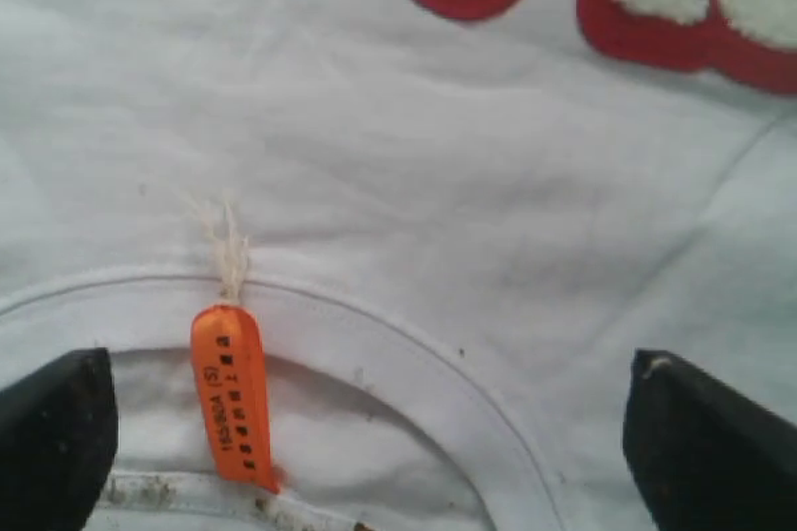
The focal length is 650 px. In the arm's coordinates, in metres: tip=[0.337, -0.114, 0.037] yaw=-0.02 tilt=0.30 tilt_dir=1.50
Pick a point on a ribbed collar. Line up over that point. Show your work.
Ribbed collar: at (371, 338)
Where the gripper would land: (371, 334)
Error right in the image ≈ 0.000 m
Error up in the image ≈ -0.001 m
Image right, in the arm's axes = (cos(yaw), sin(yaw)) = (cos(-0.02), sin(-0.02)) = (1.000, -0.020)
Image up, in the arm's axes = (-sin(yaw), cos(yaw)) = (0.020, 1.000)
Move = error right × image right + error up × image up = 0.000 × (1.000, -0.020) + (-0.001) × (0.020, 1.000) = (0.000, -0.001) m
New position = tip + move = (0.337, -0.114) + (0.000, -0.001) = (0.337, -0.115) m
Distance to move = √(0.000² + (-0.001)²) = 0.001 m
Lined up before the move (within 0.02 m)? 0.001 < 0.02, so yes
